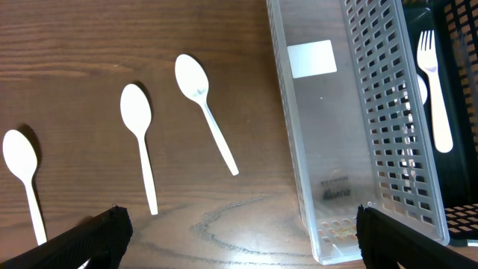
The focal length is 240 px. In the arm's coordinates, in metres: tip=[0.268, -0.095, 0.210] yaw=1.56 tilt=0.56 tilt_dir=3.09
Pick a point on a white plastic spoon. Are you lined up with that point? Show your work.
White plastic spoon: pixel (19, 152)
Going straight down, the gripper lands at: (235, 177)
Offset right in the image ≈ -0.277 m
Offset up in the image ≈ 0.029 m
Image right, in the arm's axes = (cos(yaw), sin(yaw)) = (cos(1.56), sin(1.56)) = (0.011, 1.000)
Image up, in the arm's axes = (-sin(yaw), cos(yaw)) = (-1.000, 0.011)
Move = offset right · image right + offset up · image up = -0.277 · (0.011, 1.000) + 0.029 · (-1.000, 0.011) = (-0.032, -0.277) m
Target = tip + move = (0.268, -0.095) + (-0.032, -0.277) = (0.236, -0.372) m
Distance to move = √((-0.032)² + (-0.277)²) = 0.279 m
Lined up (within 0.02 m)? 0.279 ≥ 0.02, so no
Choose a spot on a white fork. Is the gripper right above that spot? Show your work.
White fork: pixel (427, 60)
Going straight down, the gripper lands at: (235, 177)
Offset right in the image ≈ 0.251 m
Offset up in the image ≈ 0.155 m
Image right, in the arm's axes = (cos(yaw), sin(yaw)) = (cos(1.56), sin(1.56)) = (0.011, 1.000)
Image up, in the arm's axes = (-sin(yaw), cos(yaw)) = (-1.000, 0.011)
Move = offset right · image right + offset up · image up = 0.251 · (0.011, 1.000) + 0.155 · (-1.000, 0.011) = (-0.152, 0.253) m
Target = tip + move = (0.268, -0.095) + (-0.152, 0.253) = (0.116, 0.158) m
Distance to move = √((-0.152)² + 0.253²) = 0.295 m
Lined up (within 0.02 m)? 0.295 ≥ 0.02, so no
